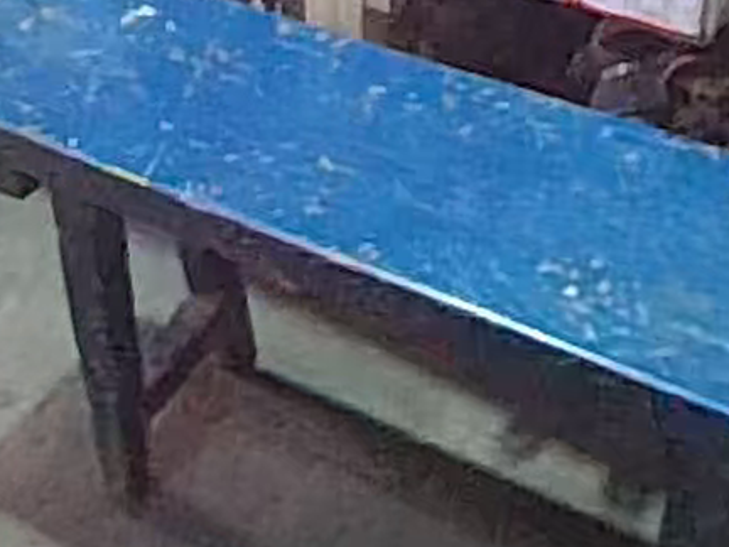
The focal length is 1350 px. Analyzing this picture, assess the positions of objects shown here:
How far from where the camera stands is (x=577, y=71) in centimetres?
136.1

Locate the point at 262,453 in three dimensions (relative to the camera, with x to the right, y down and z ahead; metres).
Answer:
(-0.106, 0.184, 1.396)

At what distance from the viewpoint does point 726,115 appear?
45.21 inches

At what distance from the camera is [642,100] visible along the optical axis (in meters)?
1.181

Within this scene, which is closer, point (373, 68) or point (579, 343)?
point (579, 343)

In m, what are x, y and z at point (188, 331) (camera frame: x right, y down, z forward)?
(-0.176, 0.058, 1.342)

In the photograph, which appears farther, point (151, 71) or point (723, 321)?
point (151, 71)

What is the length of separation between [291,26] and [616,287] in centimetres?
37.2

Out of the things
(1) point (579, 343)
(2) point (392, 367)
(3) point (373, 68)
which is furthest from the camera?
(2) point (392, 367)

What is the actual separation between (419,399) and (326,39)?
17.02 inches

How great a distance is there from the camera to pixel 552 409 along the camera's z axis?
1315 mm

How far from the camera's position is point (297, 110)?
103.5 centimetres

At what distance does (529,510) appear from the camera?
136.0 cm

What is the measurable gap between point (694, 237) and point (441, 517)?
0.531 meters

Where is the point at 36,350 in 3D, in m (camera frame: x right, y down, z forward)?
(-0.351, 0.082, 1.433)

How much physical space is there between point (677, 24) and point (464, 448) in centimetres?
48.6

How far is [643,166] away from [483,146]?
0.116 metres

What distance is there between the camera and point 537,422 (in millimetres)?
1319

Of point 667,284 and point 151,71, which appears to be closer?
point 667,284

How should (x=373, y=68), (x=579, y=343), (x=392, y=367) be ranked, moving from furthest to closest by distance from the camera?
(x=392, y=367), (x=373, y=68), (x=579, y=343)

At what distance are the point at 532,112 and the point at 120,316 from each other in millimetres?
416

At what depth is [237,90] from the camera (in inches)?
41.43

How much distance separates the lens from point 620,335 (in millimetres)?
854
